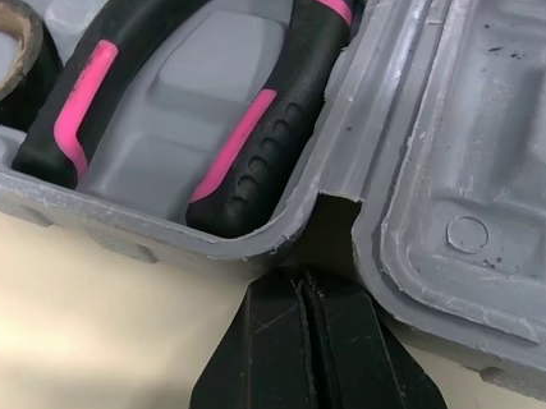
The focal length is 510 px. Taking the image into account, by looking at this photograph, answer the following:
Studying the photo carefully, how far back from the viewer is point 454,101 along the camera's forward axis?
110 mm

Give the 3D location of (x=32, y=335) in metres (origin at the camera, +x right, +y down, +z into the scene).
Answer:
(-0.049, 0.027, 0.099)

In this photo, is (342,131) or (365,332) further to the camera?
(342,131)

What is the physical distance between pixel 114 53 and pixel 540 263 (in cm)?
9.6

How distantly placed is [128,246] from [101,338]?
0.064 ft

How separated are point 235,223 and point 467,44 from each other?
68 mm

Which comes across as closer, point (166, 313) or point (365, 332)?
point (365, 332)

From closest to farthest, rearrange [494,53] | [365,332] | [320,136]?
1. [365,332]
2. [320,136]
3. [494,53]

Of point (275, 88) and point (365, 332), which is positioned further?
point (275, 88)

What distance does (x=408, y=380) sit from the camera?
65 millimetres

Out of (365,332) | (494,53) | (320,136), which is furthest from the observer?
(494,53)

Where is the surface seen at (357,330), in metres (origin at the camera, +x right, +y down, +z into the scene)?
(0.012, 0.018, 0.073)

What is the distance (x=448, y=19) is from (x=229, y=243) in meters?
0.065

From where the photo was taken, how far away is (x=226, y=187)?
93mm

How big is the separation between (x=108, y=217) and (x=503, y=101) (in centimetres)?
8.5

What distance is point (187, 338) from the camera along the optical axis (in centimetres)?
9.6

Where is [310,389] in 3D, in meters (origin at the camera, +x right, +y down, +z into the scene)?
(0.005, 0.023, 0.061)

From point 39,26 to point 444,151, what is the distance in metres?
0.098

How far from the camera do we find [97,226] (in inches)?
3.77

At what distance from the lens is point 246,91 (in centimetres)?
11.2

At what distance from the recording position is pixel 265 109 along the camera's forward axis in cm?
10.1

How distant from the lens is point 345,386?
6.1 centimetres

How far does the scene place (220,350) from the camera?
0.233 feet
